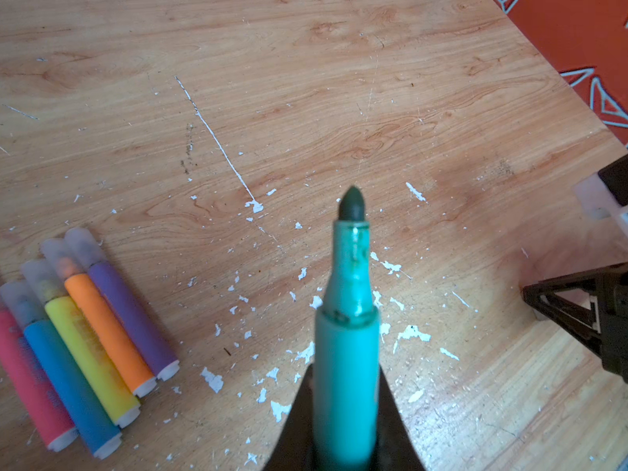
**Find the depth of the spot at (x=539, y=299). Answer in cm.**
24.3

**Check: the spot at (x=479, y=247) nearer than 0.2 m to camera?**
No.

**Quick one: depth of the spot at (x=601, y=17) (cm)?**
38.6

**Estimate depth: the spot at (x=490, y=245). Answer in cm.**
27.8

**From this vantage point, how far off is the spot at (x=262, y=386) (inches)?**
8.4

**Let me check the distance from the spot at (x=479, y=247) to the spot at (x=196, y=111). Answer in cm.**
33.8

